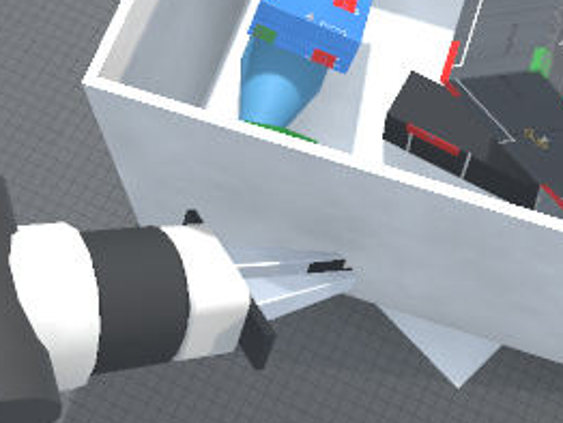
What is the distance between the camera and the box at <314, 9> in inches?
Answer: 27.9
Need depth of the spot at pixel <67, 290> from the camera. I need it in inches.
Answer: 19.8
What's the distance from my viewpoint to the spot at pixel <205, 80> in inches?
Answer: 30.5
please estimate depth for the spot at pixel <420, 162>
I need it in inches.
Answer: 30.3
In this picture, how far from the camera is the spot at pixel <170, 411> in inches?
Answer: 28.2
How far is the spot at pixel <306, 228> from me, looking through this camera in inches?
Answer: 25.3
